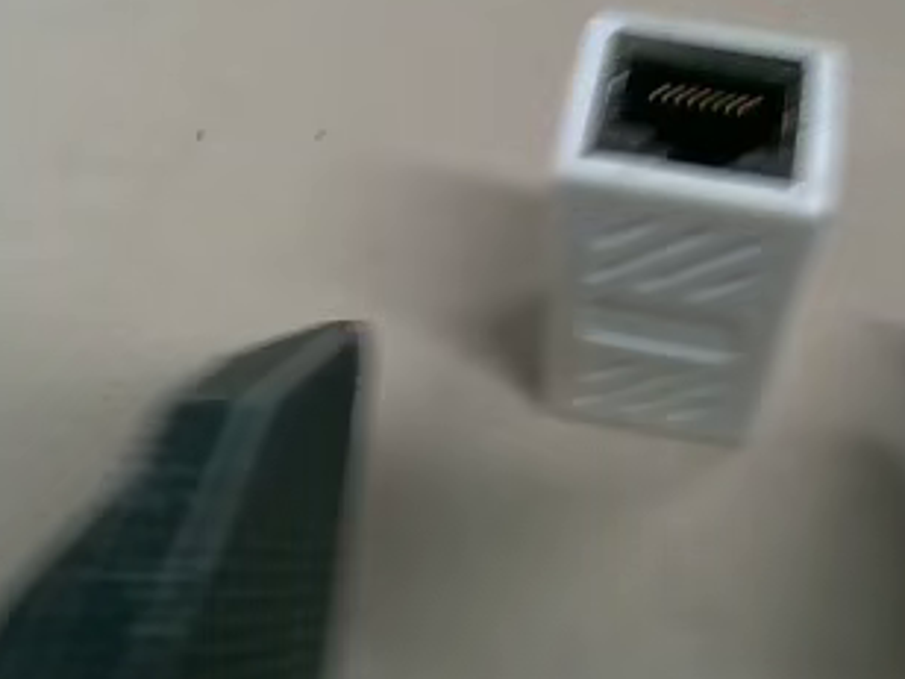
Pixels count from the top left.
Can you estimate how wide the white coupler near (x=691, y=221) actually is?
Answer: 1.9 centimeters.
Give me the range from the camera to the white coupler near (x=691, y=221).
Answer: 8.4 centimeters.
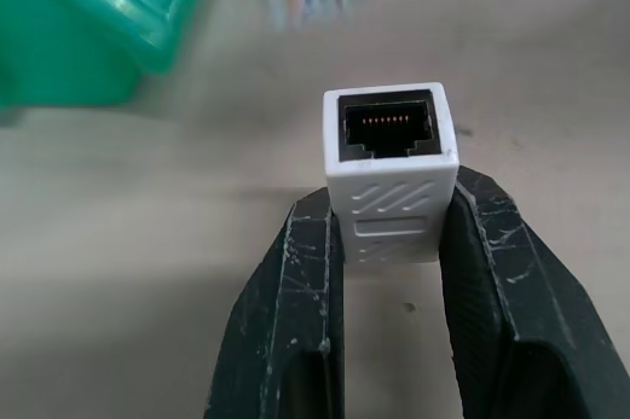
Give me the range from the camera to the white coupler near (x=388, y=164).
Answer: 7.6 centimeters.
